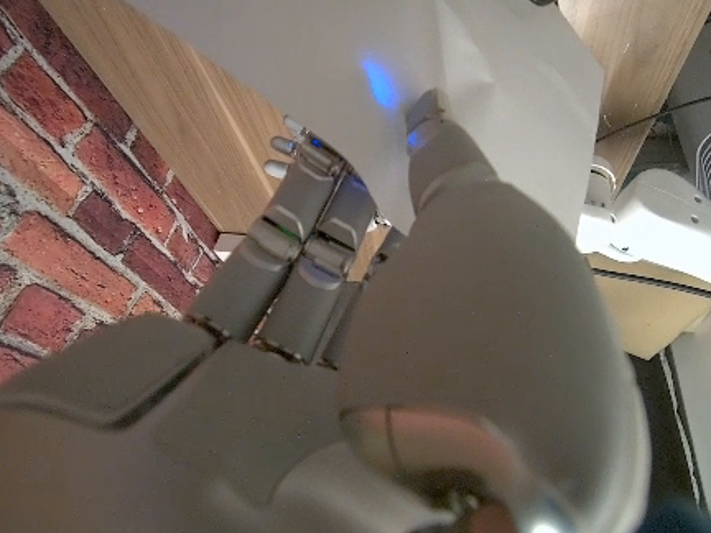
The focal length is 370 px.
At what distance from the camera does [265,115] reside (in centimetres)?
53.1

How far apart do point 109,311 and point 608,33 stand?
0.717 meters

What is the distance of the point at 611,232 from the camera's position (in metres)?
0.350

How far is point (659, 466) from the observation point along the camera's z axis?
55.74 inches

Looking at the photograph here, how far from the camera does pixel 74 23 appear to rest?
488mm

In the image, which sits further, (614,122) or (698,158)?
(698,158)

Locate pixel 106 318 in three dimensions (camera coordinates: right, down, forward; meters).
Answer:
(-0.369, 0.073, 0.578)

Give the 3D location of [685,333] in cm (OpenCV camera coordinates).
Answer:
(150.5, 28.1, 153.3)

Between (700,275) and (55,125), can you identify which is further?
(55,125)

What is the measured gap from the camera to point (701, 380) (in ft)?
4.647

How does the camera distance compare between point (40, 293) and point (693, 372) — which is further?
point (693, 372)

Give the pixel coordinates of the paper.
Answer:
(479, 51)

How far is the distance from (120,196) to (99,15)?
21.8 cm

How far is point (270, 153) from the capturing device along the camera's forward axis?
59.0 cm

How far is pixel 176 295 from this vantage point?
713mm

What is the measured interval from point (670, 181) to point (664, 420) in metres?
1.705

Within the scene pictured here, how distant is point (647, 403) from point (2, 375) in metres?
2.111

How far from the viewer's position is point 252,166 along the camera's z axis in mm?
624
